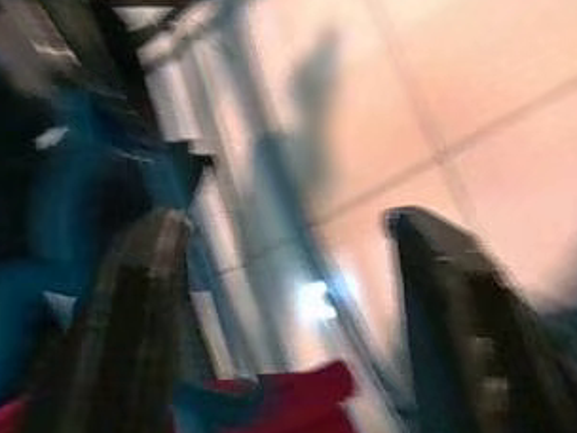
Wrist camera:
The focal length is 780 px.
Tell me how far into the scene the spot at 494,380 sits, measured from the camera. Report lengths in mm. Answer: Approx. 80 millimetres.
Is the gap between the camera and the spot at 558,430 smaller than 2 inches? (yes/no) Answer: No.
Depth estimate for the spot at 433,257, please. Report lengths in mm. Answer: Approx. 95 millimetres.
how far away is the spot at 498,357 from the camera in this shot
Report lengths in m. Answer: Approx. 0.08 metres.
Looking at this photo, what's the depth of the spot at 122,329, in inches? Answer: Approx. 3 inches.
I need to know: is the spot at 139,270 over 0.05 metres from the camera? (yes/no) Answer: Yes.
